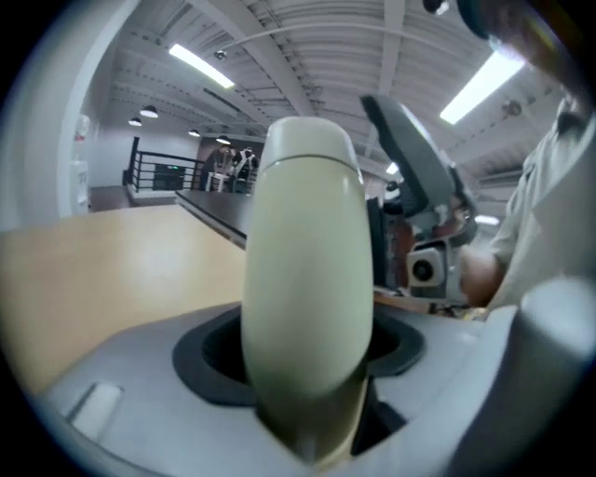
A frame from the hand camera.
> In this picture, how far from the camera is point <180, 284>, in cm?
27 centimeters from the camera.
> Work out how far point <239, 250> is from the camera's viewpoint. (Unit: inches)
That's 20 inches.
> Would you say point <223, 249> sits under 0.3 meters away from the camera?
nope
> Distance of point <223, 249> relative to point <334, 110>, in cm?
Around 366 centimeters.
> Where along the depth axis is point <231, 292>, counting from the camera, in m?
The camera is 0.32 meters from point <231, 292>.
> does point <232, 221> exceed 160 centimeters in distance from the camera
nope
